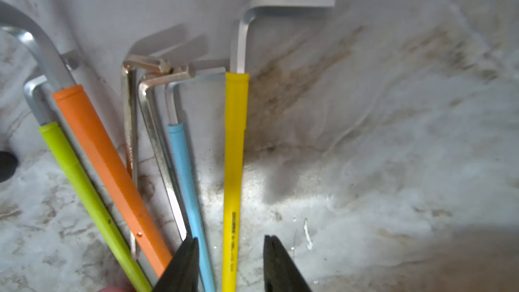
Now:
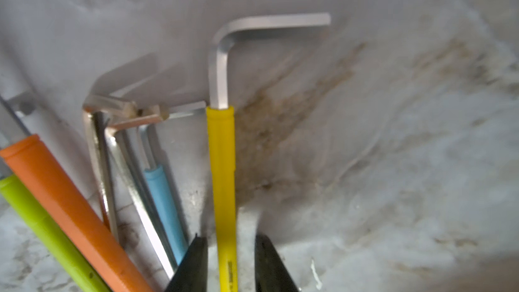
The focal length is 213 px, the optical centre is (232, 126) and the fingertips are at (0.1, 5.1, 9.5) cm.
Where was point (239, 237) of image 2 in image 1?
[243, 194]
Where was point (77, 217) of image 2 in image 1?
[108, 159]
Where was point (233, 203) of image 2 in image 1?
[240, 160]
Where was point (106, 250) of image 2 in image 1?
[128, 192]
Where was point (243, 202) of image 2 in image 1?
[249, 162]
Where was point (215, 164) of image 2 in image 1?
[229, 123]
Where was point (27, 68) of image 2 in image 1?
[77, 29]
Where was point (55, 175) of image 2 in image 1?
[95, 120]
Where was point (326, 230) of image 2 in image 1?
[320, 193]
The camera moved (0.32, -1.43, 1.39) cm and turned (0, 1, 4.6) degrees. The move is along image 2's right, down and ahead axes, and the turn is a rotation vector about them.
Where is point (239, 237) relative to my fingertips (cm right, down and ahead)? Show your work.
In image 1: (243, 194)
Lens distortion: small
Corrected for the turn = (243, 194) rotated by (0, -1, -4.6) degrees = (245, 193)
Parallax in y = 193 - 237 = -44 px
Pixels from centre = 193 - 126 = 67 px
Depth = (focal length × move down - pixels from centre × move ahead) / parallax = (213 × (-1.43) - 67 × 1.39) / (-44) = (-304.59 - 93.13) / (-44) = -397.72 / (-44) = 9.0 cm
Right of the camera ≈ 0.3 cm
Down from the camera ≈ 4.4 cm
Offset = (right, down, depth) - fingertips = (0.3, 4.4, 9.0) - (0.1, 5.1, 9.5) = (0.2, -0.7, -0.5) cm
Between the fingers? yes
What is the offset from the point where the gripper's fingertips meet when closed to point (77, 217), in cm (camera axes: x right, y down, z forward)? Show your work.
In image 1: (108, 159)
Lens distortion: small
Corrected for the turn = (108, 159) rotated by (0, -1, -4.6) degrees = (106, 169)
Parallax in y = 169 - 217 = -48 px
Pixels from centre = 169 - 126 = 43 px
Depth = (focal length × move down - pixels from centre × move ahead) / parallax = (213 × (-1.43) - 43 × 1.39) / (-48) = (-304.59 - 59.77) / (-48) = -364.36 / (-48) = 7.6 cm
Right of the camera ≈ -5.5 cm
Down from the camera ≈ 3.0 cm
Offset = (right, down, depth) - fingertips = (-5.5, 3.0, 7.6) - (0.1, 5.1, 9.5) = (-5.6, -2.1, -1.9) cm
Between the fingers? no
